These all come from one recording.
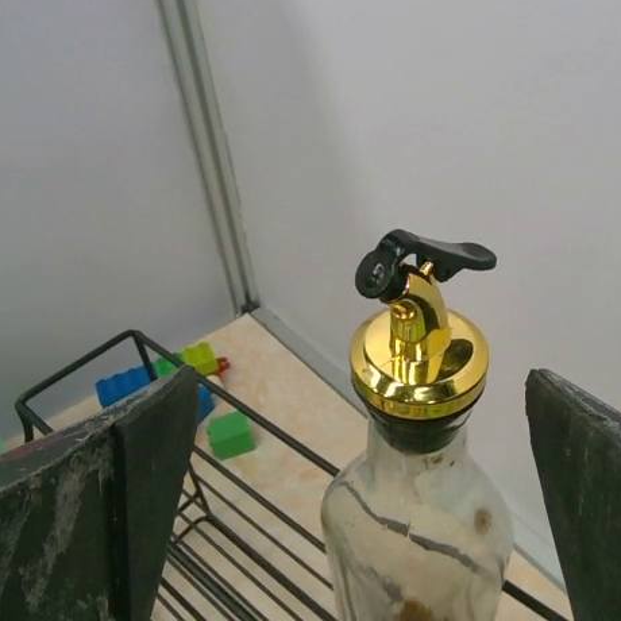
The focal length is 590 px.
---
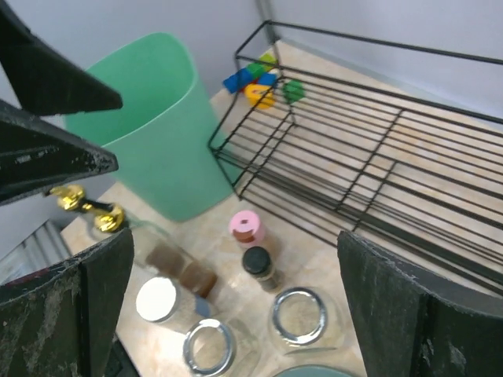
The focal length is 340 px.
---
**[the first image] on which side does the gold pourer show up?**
right

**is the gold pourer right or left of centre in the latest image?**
left

